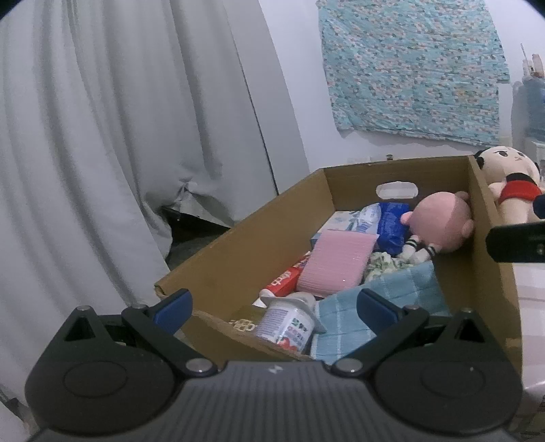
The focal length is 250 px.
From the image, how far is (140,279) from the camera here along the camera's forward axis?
0.89 metres

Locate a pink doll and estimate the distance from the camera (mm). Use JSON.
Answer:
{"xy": [439, 221], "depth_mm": 278}

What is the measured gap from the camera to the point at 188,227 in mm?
1431

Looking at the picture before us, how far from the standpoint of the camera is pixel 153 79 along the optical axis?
964mm

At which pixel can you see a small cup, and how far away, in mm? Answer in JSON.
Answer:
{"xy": [290, 325], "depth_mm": 218}

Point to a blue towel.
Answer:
(392, 296)

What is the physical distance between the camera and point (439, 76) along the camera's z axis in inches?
44.05

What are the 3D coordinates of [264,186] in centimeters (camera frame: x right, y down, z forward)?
(-5.9, -31.0, 149.1)

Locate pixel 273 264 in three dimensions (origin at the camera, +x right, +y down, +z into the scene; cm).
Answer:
(-0.1, 3.5, 34.0)

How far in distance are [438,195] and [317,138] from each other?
4.125 ft

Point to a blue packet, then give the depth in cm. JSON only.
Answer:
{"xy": [392, 221], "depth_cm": 34.3}

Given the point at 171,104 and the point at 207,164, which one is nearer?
the point at 171,104

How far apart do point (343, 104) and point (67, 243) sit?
5.702ft

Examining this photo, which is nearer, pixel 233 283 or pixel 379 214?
pixel 233 283

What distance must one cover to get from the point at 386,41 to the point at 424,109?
0.52 meters

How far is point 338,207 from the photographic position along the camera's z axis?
48.8cm

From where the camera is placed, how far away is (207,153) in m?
1.28

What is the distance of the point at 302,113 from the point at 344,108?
1.463 feet

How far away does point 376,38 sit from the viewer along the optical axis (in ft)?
3.89

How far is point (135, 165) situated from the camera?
3.413ft

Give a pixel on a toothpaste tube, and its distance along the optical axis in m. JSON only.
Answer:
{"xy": [284, 282], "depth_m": 0.329}

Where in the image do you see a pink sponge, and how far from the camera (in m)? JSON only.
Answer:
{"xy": [336, 262], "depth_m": 0.315}

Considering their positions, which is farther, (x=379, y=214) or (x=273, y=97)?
(x=273, y=97)
